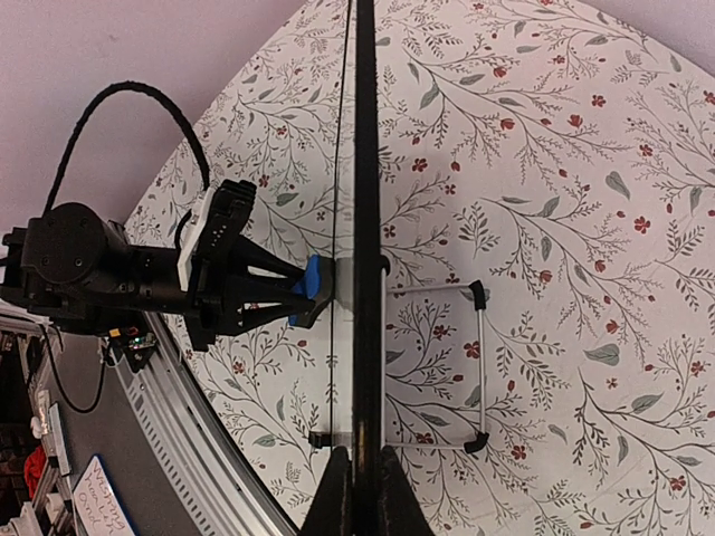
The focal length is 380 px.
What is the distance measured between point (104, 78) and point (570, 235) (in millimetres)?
681

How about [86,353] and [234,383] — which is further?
[86,353]

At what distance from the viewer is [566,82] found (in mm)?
342

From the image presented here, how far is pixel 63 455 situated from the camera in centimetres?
56.7

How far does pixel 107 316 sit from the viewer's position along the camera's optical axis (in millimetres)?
469

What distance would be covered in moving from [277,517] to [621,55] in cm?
66.3

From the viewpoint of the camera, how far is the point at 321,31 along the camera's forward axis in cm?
51.3

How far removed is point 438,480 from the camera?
31.2 centimetres

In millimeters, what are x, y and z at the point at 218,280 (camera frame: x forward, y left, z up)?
(277, 107, -11)

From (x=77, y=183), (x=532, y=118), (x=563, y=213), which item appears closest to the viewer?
(x=563, y=213)

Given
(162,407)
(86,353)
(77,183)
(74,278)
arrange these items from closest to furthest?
(74,278)
(162,407)
(77,183)
(86,353)

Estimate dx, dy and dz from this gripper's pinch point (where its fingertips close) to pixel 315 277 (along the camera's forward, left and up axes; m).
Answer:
(0.214, 0.037, 0.043)

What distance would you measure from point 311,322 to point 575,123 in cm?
33.0

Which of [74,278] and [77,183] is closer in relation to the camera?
[74,278]

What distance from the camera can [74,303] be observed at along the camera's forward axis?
263mm

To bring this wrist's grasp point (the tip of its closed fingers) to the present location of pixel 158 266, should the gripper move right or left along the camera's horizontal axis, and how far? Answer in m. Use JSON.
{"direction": "left", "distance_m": 0.165}

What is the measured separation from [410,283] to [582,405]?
0.200 metres

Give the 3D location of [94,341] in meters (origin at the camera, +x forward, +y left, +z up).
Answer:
(0.581, 0.493, -0.139)

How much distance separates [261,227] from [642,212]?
425mm

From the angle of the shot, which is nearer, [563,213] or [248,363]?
[563,213]

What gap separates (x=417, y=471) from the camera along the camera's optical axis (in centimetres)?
32.2

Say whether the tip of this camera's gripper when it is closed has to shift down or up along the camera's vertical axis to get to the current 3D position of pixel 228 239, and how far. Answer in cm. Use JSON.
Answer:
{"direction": "up", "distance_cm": 7.0}

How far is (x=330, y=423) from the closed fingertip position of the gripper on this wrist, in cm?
29.7

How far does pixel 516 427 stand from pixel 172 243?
20.27 inches

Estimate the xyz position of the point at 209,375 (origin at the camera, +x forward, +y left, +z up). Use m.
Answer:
(0.446, 0.191, -0.139)

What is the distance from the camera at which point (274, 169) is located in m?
0.477

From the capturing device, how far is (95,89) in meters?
0.469
